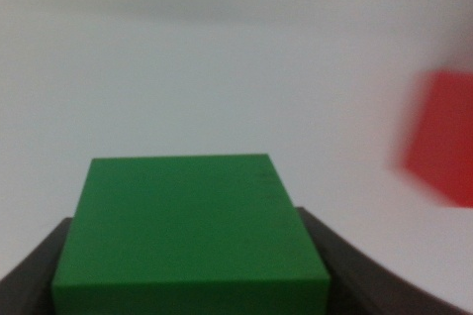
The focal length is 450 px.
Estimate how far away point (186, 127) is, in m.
0.223
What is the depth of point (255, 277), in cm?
8.1
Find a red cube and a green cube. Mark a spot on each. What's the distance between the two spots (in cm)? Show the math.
Red cube: at (445, 137), depth ≈ 19.1 cm
Green cube: at (190, 221), depth ≈ 9.5 cm
Offset across the image ≈ 11.4 cm
Depth offset = 19.1 − 9.5 = 9.6 cm
Total distance = √(offset across the image² + depth offset²) = √(11.4² + 9.6²) = 14.9 cm
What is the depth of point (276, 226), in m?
0.099
